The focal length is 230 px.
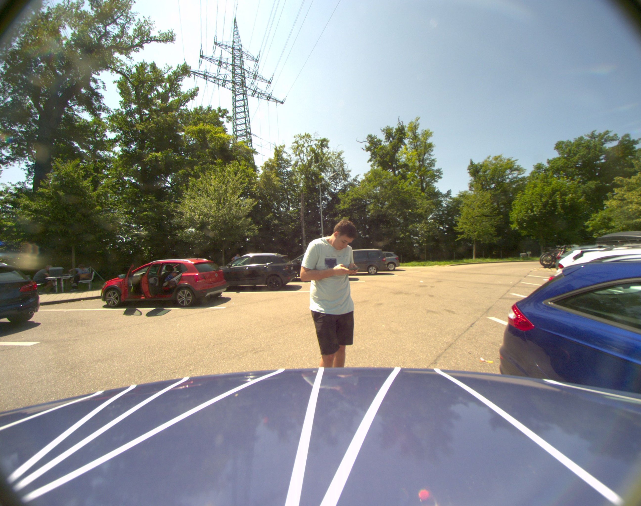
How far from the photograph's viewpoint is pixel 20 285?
530 cm

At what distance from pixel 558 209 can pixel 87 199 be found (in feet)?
129

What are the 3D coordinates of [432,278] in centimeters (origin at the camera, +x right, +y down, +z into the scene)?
(652, 132, 1320)

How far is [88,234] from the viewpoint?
12.3 m

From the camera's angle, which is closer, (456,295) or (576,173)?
(456,295)

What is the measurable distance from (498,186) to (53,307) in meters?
50.6

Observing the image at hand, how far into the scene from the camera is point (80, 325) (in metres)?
5.89

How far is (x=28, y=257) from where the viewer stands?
49.5 ft

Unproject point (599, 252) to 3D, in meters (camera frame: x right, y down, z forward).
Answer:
(9.53, -0.11, 7.73)

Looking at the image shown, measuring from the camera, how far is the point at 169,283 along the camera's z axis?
7.16 metres

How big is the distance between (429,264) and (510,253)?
2819 cm

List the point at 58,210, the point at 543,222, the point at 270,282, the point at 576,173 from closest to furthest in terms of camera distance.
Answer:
the point at 270,282 → the point at 58,210 → the point at 543,222 → the point at 576,173

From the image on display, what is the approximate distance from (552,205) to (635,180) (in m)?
11.3

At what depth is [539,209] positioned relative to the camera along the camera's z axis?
24.4 m

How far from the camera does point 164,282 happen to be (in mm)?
7103

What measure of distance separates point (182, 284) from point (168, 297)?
2.37ft

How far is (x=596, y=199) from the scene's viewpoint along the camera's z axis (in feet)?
152

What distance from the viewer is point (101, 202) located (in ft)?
41.8

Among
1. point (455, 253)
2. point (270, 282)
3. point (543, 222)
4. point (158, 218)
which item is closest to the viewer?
point (270, 282)

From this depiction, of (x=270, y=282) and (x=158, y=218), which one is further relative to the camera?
(x=158, y=218)

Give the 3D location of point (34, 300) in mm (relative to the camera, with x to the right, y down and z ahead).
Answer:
(-7110, 1106, 5564)

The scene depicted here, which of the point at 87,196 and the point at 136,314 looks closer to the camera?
the point at 136,314

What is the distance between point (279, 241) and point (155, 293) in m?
16.7
